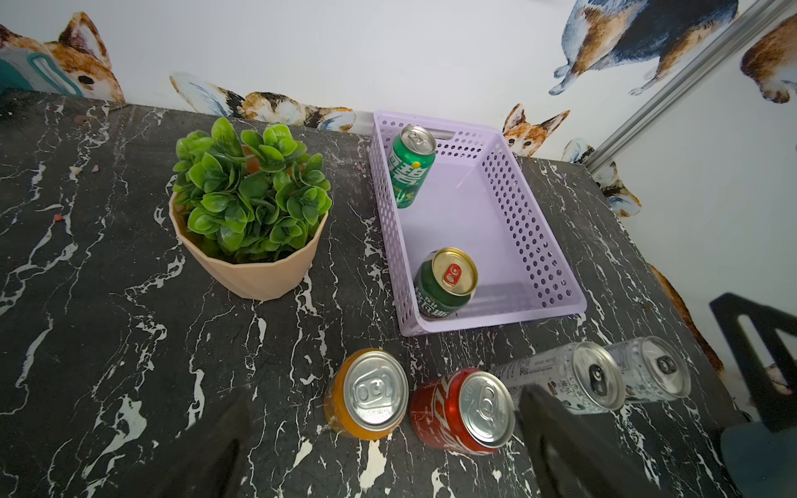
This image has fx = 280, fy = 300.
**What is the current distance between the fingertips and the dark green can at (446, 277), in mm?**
About 210 mm.

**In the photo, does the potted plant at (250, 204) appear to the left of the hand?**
Yes

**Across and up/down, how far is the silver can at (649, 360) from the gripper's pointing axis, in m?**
Shift 0.258 m to the right and 0.134 m down.

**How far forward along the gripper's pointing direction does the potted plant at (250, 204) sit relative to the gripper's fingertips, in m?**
Something like 0.164 m.

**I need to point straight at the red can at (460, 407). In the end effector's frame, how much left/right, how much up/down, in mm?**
Aligning the claw with the red can at (460, 407) in the gripper frame takes 61 mm to the right and 137 mm down.

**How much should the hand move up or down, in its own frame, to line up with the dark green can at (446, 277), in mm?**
The gripper should go 76 mm down.

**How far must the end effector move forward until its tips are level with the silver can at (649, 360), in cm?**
Roughly 13.5 cm.

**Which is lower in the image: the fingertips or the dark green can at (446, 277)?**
The fingertips are lower in the image.

